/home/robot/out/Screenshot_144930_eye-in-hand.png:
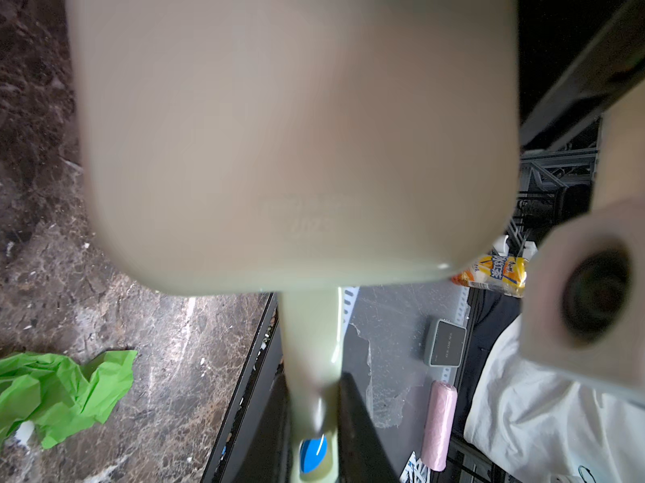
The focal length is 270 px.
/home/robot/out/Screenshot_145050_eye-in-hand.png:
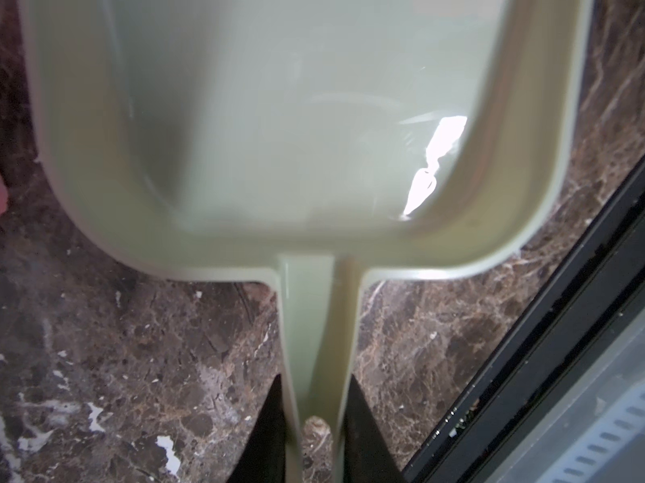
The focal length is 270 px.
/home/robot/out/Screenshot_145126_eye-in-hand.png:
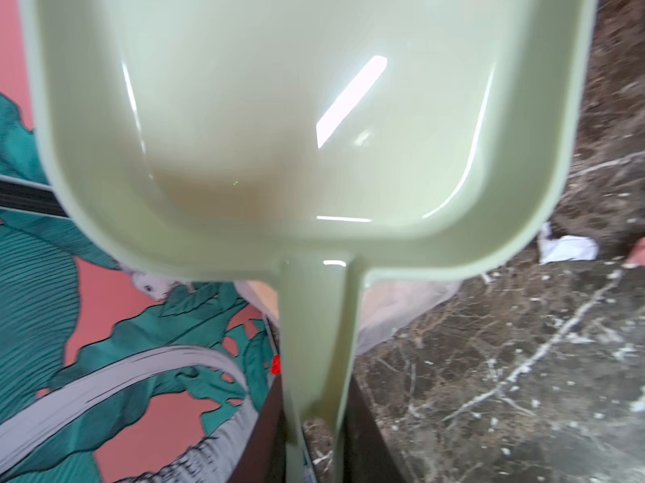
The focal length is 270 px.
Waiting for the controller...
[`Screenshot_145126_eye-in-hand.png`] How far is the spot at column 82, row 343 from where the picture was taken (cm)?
About 40.8 cm
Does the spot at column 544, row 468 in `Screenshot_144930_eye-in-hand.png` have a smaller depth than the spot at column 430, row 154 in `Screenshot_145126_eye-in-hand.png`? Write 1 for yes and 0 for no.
0
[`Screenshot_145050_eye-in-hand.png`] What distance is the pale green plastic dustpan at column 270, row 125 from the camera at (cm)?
About 7.9 cm
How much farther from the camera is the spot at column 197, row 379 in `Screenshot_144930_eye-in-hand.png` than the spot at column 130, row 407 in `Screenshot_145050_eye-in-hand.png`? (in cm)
9.4 cm
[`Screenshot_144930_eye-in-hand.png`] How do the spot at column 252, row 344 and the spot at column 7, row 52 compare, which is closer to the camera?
The spot at column 7, row 52
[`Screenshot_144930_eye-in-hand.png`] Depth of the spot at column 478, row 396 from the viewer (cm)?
About 73.0 cm
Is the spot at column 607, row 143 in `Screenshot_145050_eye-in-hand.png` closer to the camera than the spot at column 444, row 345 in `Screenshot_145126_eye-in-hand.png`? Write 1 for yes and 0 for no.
1
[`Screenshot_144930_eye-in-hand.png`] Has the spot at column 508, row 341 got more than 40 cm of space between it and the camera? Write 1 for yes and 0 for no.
1
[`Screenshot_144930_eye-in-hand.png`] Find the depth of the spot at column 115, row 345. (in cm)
About 19.1 cm
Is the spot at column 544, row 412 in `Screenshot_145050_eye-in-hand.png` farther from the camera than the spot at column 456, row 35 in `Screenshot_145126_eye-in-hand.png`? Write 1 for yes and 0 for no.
1
